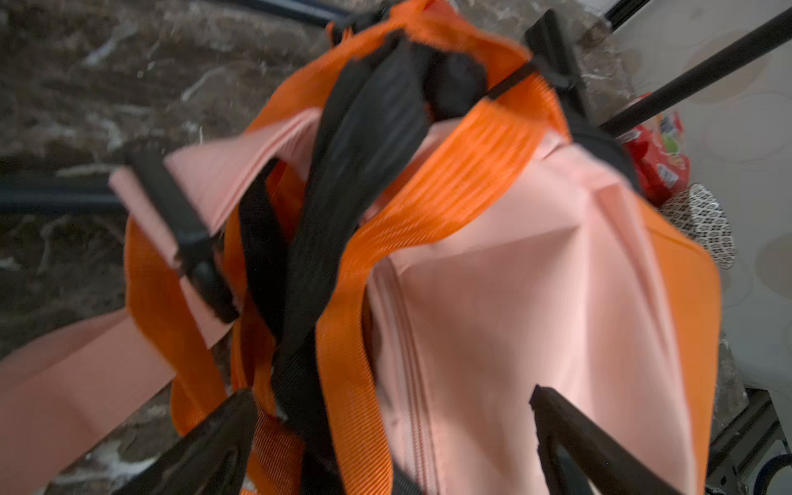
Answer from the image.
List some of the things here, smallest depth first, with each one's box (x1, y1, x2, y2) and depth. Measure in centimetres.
1. patterned fabric item: [660, 183, 735, 269], 37.2 cm
2. red snack packet: [618, 110, 690, 207], 40.4 cm

